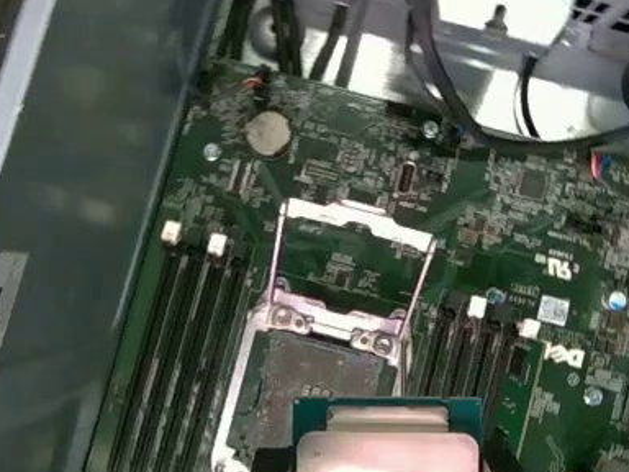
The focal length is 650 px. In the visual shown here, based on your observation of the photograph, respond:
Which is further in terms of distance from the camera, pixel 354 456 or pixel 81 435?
pixel 81 435

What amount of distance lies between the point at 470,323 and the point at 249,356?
0.10 metres

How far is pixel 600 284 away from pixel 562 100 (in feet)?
0.30

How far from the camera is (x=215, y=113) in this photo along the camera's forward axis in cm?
30.2

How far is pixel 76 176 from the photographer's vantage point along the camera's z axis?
0.702 feet

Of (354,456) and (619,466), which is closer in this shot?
(354,456)

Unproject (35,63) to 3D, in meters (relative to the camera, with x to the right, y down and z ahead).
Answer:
(-0.065, -0.041, 0.154)

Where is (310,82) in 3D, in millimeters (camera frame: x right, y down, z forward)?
(-2, -71, 301)

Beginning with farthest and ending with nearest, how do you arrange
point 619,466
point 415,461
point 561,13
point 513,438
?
1. point 513,438
2. point 619,466
3. point 561,13
4. point 415,461

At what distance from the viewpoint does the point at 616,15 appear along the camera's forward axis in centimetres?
28.5

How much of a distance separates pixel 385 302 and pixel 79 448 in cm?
14.8

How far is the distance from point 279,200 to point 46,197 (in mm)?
119

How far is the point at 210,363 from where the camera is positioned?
29.1 cm

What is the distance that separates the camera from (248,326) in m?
0.29

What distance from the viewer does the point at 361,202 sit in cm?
30.2

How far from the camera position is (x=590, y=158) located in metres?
0.28

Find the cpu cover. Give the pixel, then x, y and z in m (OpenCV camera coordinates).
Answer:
(348, 212), at (0.016, -0.011, 0.297)

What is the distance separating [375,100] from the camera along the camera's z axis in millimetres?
299
